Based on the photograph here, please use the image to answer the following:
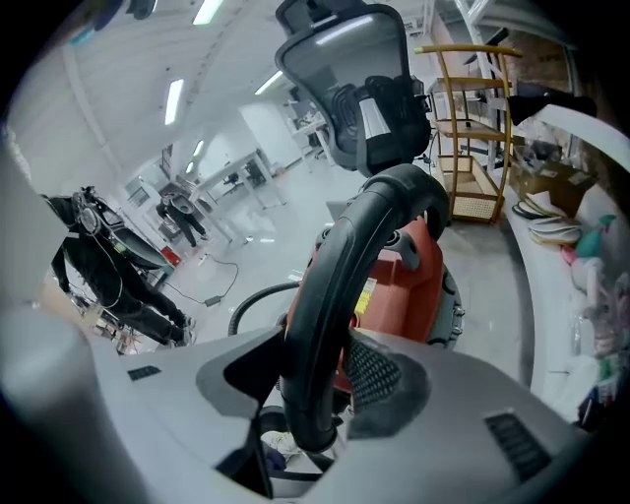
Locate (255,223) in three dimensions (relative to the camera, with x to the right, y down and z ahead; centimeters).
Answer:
(-75.4, -40.6, 186.4)

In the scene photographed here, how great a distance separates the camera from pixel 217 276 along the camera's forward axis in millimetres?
1379

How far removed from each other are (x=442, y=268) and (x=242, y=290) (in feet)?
3.752

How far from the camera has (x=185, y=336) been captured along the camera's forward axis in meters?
0.820

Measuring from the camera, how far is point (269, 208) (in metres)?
2.077

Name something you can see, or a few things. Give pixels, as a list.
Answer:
- grey office chair (364, 88)

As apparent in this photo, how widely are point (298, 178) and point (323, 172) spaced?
568 mm

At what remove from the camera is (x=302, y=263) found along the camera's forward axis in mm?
953

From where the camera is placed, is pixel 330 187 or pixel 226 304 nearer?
pixel 226 304

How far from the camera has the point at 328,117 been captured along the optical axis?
53.6cm

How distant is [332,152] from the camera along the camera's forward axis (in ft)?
2.167

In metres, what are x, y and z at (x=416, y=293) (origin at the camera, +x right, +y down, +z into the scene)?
(0.121, 0.045, 0.151)

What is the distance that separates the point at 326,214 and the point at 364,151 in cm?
71.5

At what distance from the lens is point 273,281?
0.962 metres

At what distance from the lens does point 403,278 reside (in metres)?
0.159

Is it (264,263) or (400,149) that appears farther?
(264,263)

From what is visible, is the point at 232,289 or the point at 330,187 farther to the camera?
the point at 330,187

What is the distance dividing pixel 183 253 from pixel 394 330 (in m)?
4.207
